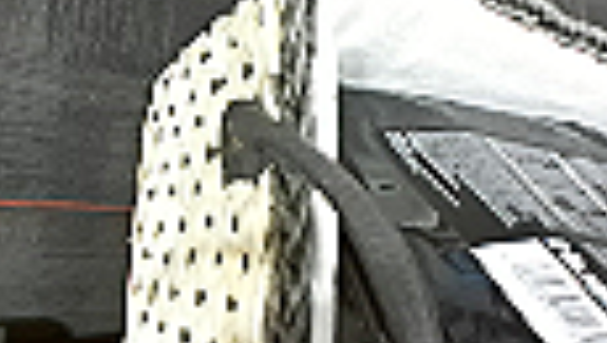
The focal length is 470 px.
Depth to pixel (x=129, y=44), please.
Depth: 0.678 metres.

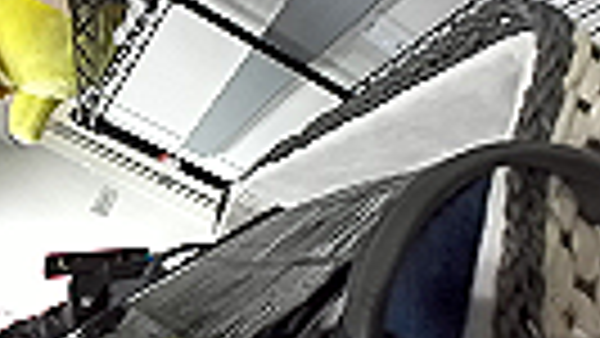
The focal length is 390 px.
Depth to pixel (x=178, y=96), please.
Depth: 1.317 metres.

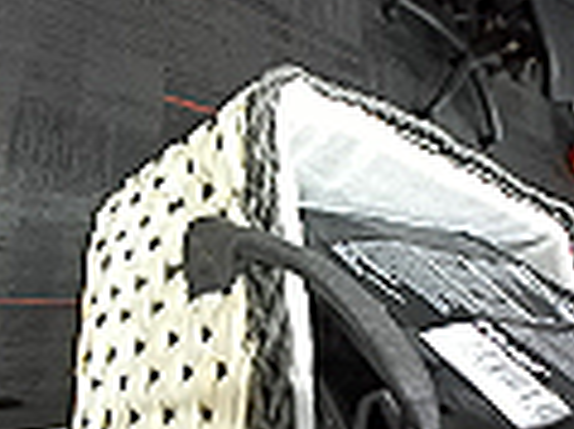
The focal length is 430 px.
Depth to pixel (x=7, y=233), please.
Depth: 0.738 metres.

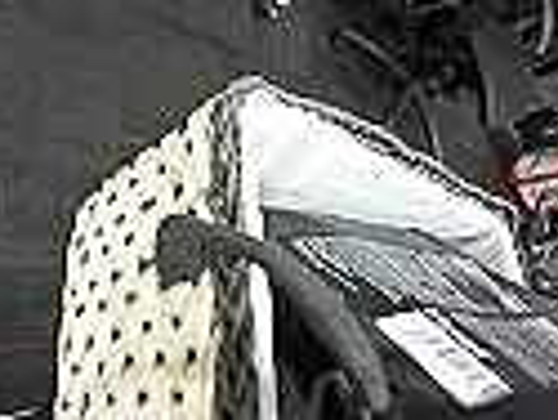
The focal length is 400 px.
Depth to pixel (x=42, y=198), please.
Depth: 0.770 metres.

